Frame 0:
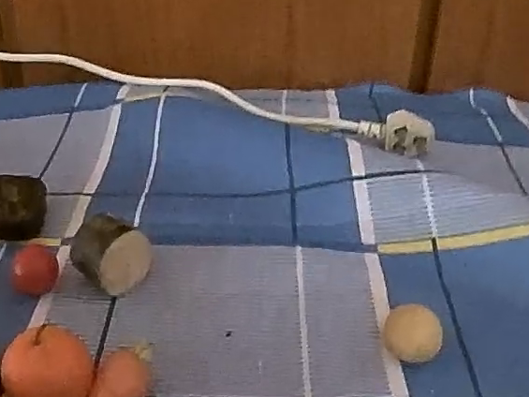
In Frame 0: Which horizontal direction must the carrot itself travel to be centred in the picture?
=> Right.
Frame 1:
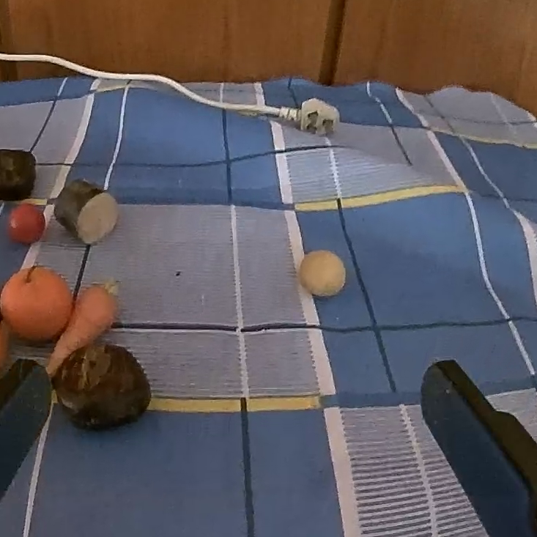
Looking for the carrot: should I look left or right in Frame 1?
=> Left.
